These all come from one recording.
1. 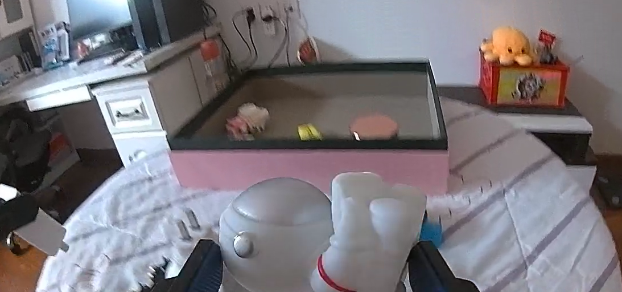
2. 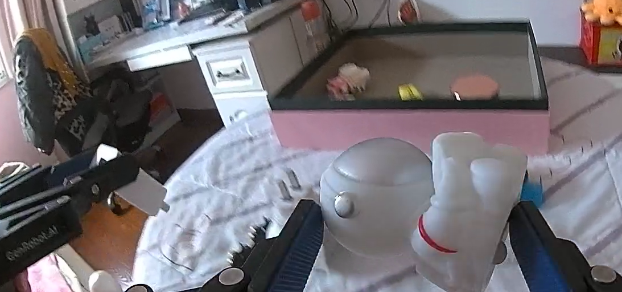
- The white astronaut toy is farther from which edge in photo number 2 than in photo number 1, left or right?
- Left.
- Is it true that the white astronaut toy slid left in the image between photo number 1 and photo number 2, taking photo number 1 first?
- No.
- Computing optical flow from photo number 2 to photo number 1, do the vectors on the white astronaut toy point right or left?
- Left.
